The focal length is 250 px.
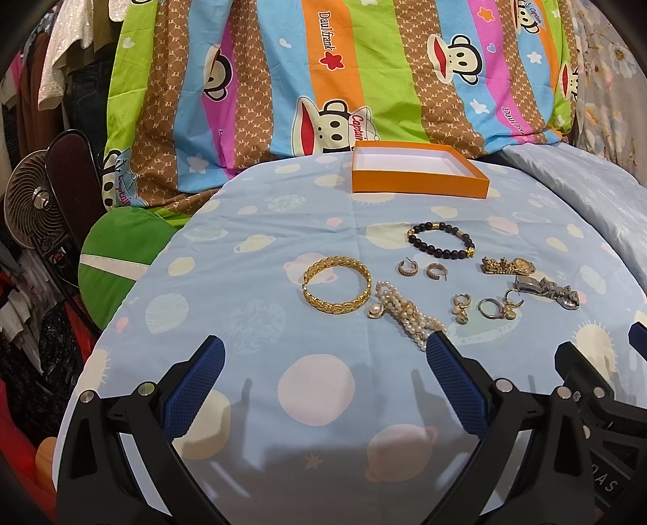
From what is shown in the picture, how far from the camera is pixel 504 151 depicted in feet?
1.50

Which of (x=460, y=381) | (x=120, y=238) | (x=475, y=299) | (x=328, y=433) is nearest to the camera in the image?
(x=460, y=381)

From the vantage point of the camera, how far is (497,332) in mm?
145

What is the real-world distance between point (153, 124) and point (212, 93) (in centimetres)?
21.4

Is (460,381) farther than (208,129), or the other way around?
(208,129)

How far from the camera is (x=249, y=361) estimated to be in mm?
155

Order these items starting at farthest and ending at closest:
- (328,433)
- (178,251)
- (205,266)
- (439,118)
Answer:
(439,118)
(178,251)
(205,266)
(328,433)

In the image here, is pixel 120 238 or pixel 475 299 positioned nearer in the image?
pixel 475 299

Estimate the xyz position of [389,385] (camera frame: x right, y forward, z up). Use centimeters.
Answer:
(4.0, 13.3, -7.4)

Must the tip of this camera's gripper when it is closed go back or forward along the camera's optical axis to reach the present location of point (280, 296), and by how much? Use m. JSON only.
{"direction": "forward", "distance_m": 0.070}

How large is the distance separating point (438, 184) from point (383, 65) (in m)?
0.47

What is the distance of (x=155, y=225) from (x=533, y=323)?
62.6 centimetres

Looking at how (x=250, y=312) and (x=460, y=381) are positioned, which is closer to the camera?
(x=460, y=381)

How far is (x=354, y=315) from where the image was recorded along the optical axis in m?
0.18

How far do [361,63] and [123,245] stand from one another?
73.0 cm

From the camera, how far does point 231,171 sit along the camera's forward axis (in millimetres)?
608

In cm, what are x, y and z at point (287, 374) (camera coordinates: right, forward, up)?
(-2.3, 14.6, -7.2)

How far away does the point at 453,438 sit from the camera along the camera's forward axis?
9.8 centimetres

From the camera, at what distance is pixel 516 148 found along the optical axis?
0.44 m

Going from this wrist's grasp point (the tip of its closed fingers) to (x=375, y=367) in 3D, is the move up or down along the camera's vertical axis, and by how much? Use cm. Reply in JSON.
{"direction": "down", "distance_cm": 3.1}

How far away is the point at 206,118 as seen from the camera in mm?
545

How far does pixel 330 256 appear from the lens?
234 millimetres

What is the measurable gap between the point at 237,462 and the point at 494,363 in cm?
17.2

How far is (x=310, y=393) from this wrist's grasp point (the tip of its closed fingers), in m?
0.04

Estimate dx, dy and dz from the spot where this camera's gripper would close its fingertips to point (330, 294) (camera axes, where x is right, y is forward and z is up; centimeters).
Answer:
(0.6, 6.7, 0.9)

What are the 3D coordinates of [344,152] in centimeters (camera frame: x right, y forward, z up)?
(4.6, 51.3, 24.5)

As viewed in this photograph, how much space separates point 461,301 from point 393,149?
399 mm
